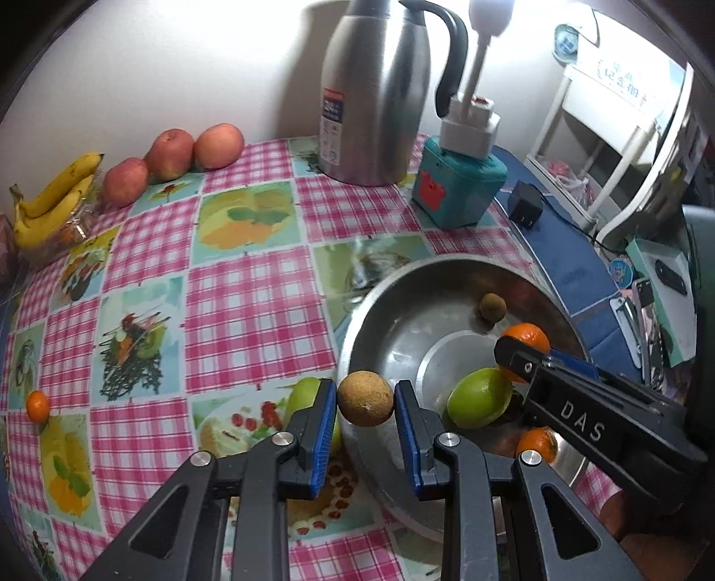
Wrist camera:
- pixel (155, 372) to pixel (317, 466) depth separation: 107 millimeters
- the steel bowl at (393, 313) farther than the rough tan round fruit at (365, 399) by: 100 millimeters
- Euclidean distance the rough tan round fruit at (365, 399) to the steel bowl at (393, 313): 109 millimeters
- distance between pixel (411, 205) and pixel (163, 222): 301 millimeters
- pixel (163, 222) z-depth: 252 millimeters
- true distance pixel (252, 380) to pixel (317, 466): 137 millimeters
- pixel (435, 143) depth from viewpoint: 232 millimeters
